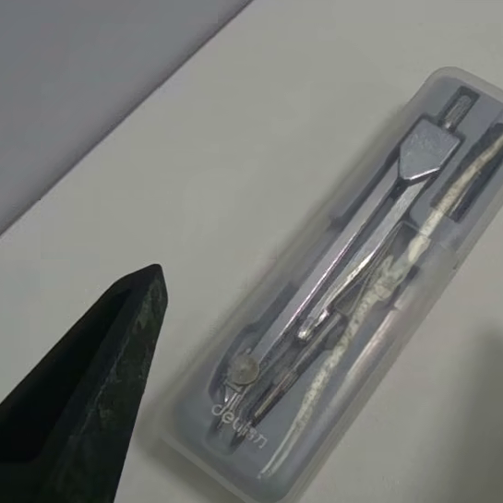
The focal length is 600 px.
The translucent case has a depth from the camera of 0.160 m.
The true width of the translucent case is 0.042 m.
